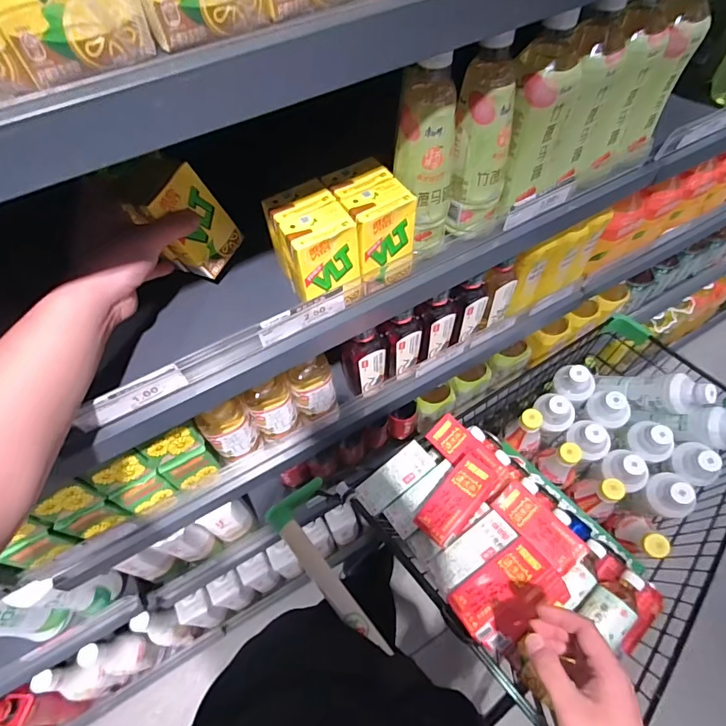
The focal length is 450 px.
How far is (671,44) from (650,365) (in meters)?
0.674

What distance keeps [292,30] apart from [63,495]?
526mm

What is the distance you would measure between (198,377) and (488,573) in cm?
44.1

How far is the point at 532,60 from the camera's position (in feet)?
1.491

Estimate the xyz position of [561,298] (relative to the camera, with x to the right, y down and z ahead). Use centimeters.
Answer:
(36.7, -11.9, 82.8)

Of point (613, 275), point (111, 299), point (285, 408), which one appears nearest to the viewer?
point (111, 299)

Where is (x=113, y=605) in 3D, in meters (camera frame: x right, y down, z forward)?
(-0.454, 0.441, 0.813)

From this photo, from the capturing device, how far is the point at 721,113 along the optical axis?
634 mm

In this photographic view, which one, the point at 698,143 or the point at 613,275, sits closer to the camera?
the point at 698,143

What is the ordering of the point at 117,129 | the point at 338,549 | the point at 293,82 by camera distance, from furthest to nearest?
the point at 338,549 > the point at 293,82 > the point at 117,129

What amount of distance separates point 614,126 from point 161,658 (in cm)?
148.4

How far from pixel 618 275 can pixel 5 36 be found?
3.185 feet

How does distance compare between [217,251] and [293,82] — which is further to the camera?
[217,251]

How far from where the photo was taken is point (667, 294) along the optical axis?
1247 mm

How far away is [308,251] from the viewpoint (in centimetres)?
41.6

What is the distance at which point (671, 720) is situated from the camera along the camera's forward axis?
1.309m

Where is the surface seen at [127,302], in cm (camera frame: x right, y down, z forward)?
(-21.9, -5.6, 41.5)

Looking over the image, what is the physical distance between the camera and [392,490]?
0.697m

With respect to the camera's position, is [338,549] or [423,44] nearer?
[423,44]

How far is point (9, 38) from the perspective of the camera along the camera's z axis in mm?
213

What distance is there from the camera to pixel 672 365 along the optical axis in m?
0.921

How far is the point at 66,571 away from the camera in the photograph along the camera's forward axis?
608 mm

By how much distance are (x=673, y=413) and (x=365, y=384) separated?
649 mm
